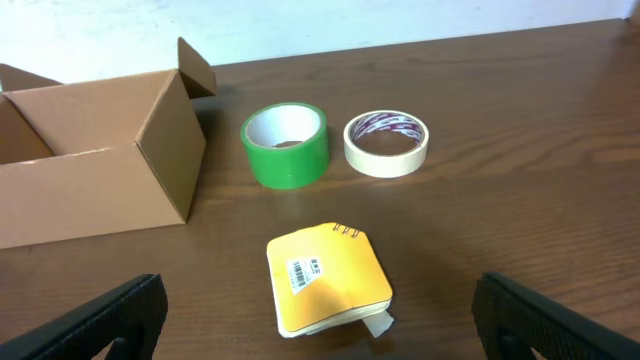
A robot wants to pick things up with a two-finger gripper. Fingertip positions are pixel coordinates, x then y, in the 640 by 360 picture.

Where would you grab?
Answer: [[269, 291], [383, 266]]

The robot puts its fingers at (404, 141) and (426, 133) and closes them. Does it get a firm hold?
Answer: Yes

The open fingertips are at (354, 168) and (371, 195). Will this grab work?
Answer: No

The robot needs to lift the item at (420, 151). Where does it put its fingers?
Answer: [[339, 128], [370, 146]]

